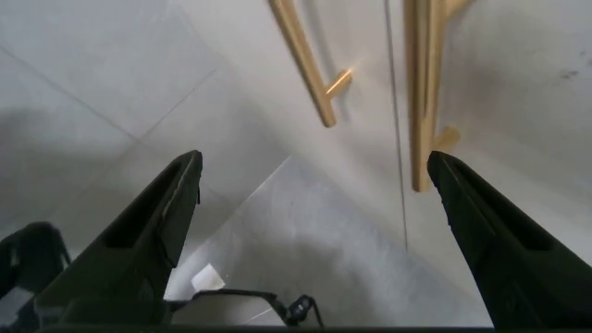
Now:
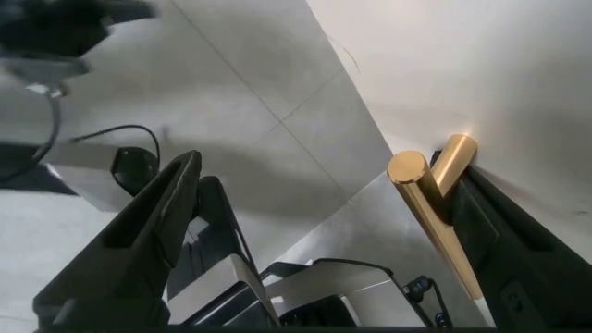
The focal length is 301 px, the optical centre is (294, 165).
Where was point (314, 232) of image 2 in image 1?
[201, 249]
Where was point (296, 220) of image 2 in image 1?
hidden
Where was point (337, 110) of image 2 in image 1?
[206, 122]
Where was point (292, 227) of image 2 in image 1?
hidden
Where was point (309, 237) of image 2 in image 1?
[197, 255]
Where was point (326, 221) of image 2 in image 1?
[213, 235]
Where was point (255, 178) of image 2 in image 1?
[117, 207]
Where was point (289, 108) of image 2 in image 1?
[146, 125]
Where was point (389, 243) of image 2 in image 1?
[278, 252]
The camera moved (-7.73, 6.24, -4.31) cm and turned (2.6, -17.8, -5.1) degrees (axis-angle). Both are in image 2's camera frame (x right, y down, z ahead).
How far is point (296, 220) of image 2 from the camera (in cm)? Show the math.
In image 1: hidden, so can't triangulate
Depth by eye ≈ 91.7 cm
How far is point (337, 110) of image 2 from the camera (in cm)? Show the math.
In image 1: (206, 122)
Lens distortion: small
Corrected for the turn = (206, 122) rotated by (-2.6, 17.8, 5.1) degrees = (305, 134)
Disparity in x = 305 - 337 = -32 px
Pixels from centre = 305 - 294 = 11 px
Depth = (focal length * move right - pixels from centre * move ahead) / disparity = (301 * (-7.73) - 11 * (-4.31)) / (-32) = (-2326.73 - (-47.41)) / (-32) = -2279.32 / (-32) = 71.2 cm
